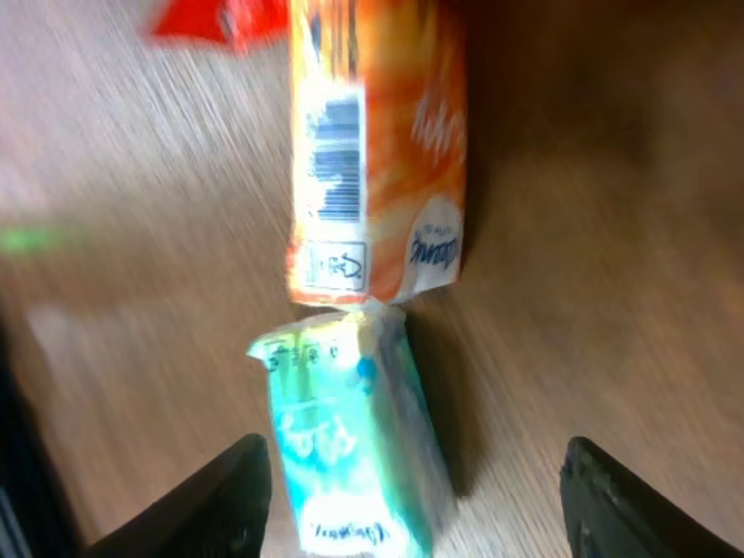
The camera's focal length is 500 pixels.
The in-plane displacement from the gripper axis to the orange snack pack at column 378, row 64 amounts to 0.8 centimetres to the left and 6.8 centimetres up.
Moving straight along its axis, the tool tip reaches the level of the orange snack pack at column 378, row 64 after 4.4 centimetres.
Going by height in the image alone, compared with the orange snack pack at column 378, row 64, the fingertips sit lower.
